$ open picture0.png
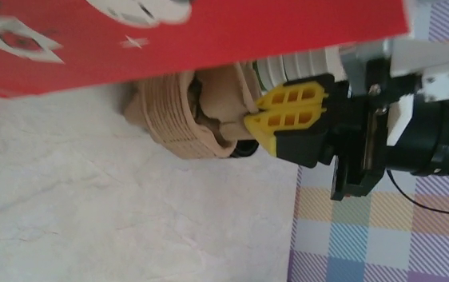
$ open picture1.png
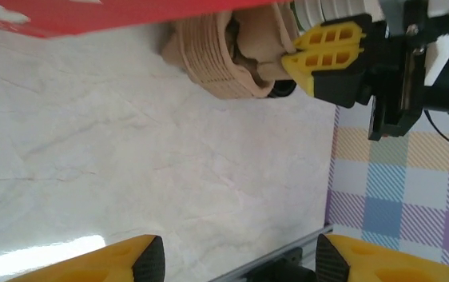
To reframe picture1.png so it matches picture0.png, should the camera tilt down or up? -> Up
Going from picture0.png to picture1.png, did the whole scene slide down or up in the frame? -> Up
